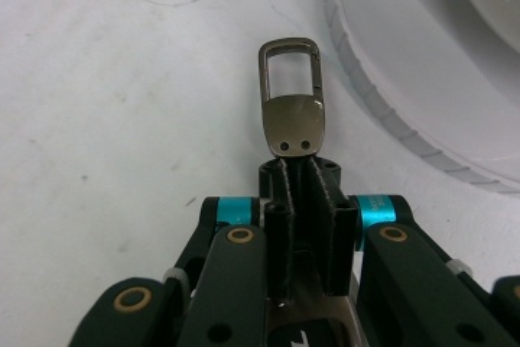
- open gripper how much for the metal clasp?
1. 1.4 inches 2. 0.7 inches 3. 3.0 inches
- 2.
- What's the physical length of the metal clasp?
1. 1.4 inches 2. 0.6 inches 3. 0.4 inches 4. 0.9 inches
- 1.
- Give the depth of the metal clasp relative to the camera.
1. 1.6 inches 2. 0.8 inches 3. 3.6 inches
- 3.
